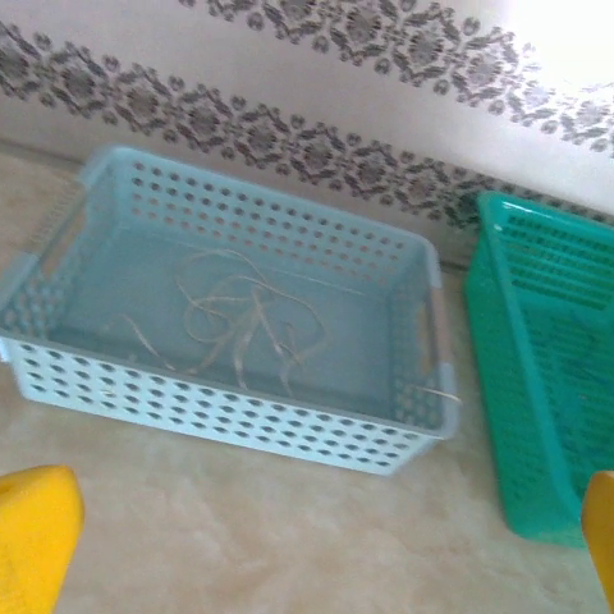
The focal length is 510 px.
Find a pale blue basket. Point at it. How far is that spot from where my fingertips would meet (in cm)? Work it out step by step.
Where the fingertips would meet: at (332, 494), depth ≈ 9.4 cm
Pale blue basket: at (220, 409), depth ≈ 31.8 cm
Ahead = object depth − fingertip depth = 31.8 − 9.4 = 22.4 cm
Right of the fingertips ≈ -6.8 cm
Down from the fingertips ≈ 2.8 cm
Total distance = √(ahead² + right² + down²) = √(22.4² + (-6.8)² + 2.8²) = 23.6 cm
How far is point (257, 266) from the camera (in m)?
0.481
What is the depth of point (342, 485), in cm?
36.8
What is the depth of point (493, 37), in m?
0.439
